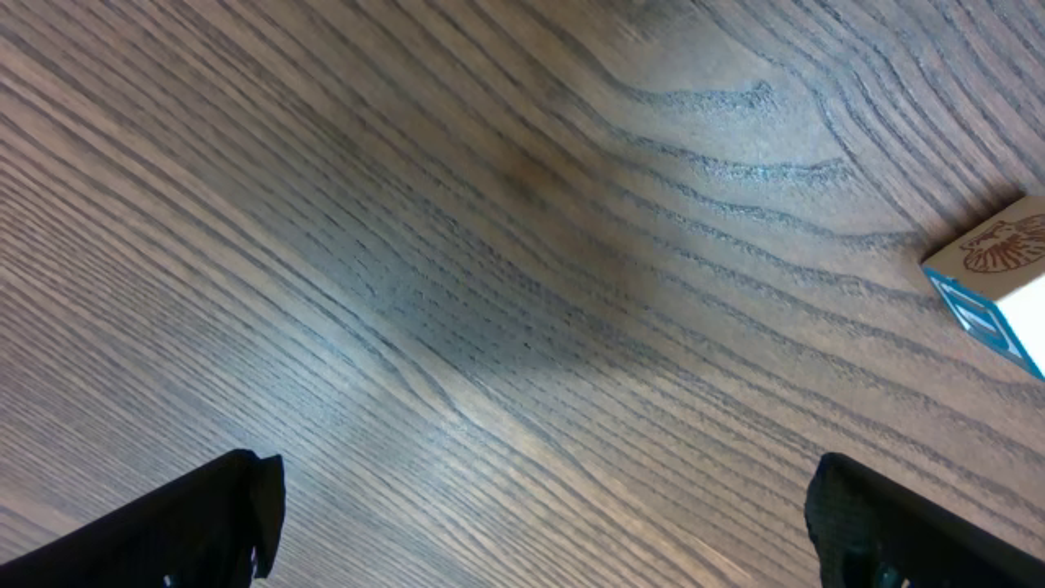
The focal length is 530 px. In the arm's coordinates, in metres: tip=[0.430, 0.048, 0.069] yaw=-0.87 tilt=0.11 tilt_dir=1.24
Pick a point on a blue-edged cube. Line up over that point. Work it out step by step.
Blue-edged cube: pixel (985, 271)
Going straight down, the gripper lands at: (534, 318)
Error right in the picture ≈ 0.112 m
Error up in the picture ≈ 0.026 m
Picture right, in the arm's axes = (cos(yaw), sin(yaw)) = (cos(-0.87), sin(-0.87)) = (0.645, -0.764)
Picture up, in the arm's axes = (-sin(yaw), cos(yaw)) = (0.764, 0.645)
Move = error right · picture right + error up · picture up = 0.112 · (0.645, -0.764) + 0.026 · (0.764, 0.645) = (0.092, -0.069) m
Target = tip + move = (0.430, 0.048) + (0.092, -0.069) = (0.522, -0.021) m
Length of the move = √(0.092² + (-0.069)²) = 0.115 m
Lined up to begin with (within 0.02 m)? 0.115 ≥ 0.02, so no
